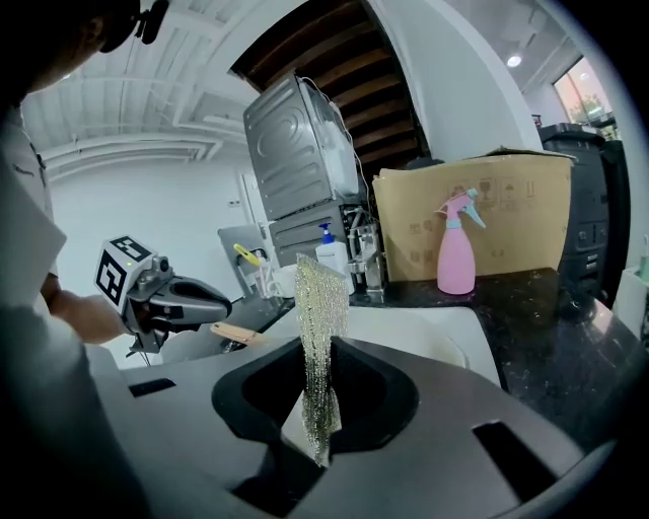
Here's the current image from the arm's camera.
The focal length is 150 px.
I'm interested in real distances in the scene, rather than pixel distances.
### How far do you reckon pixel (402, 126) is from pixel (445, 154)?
I get 64.5 centimetres.

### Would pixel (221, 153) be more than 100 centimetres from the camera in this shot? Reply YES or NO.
YES

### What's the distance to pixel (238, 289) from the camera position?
Pixel (238, 289) sits about 202.5 centimetres away.

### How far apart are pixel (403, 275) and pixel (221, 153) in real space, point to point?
It's about 291.0 centimetres.

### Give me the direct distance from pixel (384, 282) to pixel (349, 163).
Estimated: 71.8 centimetres.

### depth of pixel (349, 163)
Roughly 77.8 centimetres from the viewpoint.

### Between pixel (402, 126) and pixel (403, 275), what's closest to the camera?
Pixel (403, 275) is closest.

